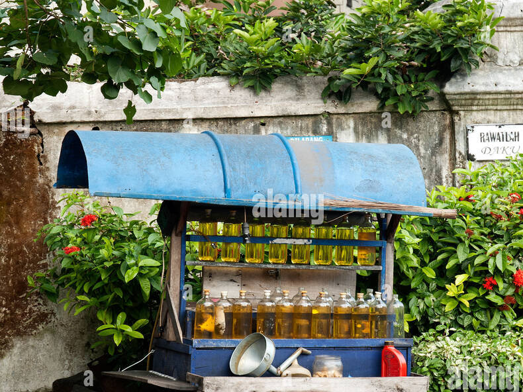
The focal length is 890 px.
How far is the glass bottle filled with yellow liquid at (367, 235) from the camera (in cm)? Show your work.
Edges: (368, 215), (366, 265)
Actual size ≈ 33.6 cm
Size in the image = √((368 − 366)² + (265 − 215)²) = 50 px
Distance from the camera = focal length × actual size / size in the image = 890 × 33.6 / 50 = 598.1 cm
